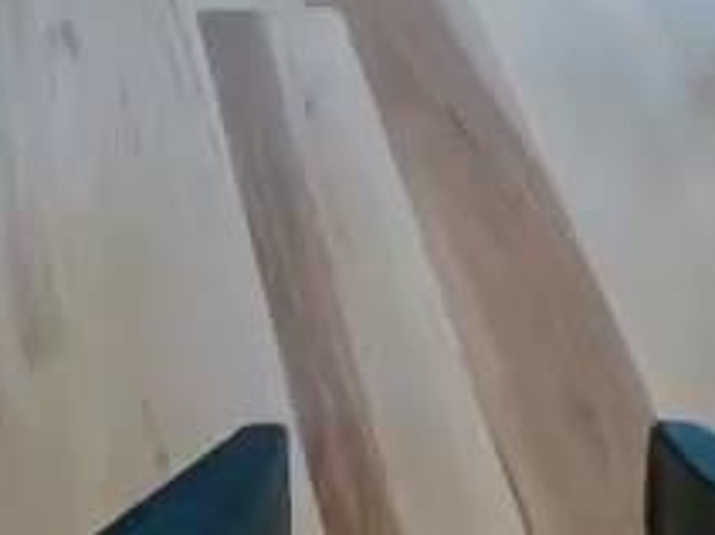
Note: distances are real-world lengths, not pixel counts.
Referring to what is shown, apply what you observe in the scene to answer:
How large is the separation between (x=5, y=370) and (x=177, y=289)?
4.4 cm

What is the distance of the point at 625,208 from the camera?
305mm

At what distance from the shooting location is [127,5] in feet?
1.040

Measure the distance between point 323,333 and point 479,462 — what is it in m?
0.047

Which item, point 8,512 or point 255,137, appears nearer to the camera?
point 8,512

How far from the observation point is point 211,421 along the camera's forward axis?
242 millimetres

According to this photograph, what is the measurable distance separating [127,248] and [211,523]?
0.626ft

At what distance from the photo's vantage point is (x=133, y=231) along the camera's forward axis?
0.882 ft

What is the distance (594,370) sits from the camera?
269 mm

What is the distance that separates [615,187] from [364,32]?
0.087 m

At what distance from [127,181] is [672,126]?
0.162m

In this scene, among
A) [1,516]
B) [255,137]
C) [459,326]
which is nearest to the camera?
[1,516]

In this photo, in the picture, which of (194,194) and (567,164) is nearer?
(194,194)

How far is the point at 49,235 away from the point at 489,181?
0.384 ft

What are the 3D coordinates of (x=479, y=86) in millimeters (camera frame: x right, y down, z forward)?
(36, -53, 324)

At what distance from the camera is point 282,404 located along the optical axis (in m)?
0.247

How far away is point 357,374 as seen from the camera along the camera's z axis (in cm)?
25.6

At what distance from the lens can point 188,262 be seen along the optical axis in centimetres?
26.6

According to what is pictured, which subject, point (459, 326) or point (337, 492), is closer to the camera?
point (337, 492)

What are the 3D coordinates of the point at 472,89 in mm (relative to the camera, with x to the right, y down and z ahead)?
(34, -52, 322)

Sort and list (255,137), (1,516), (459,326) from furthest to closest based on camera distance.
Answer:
1. (255,137)
2. (459,326)
3. (1,516)

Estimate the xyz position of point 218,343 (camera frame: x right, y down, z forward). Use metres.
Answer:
(-0.032, 0.018, 0.254)

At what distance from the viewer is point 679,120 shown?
0.332 m
